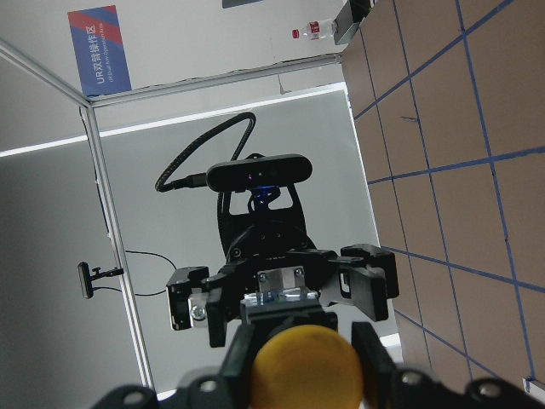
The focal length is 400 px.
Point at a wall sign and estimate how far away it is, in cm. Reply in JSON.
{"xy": [95, 29], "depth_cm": 248.2}
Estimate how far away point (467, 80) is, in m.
0.767
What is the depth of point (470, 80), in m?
0.759
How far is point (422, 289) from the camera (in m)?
1.173
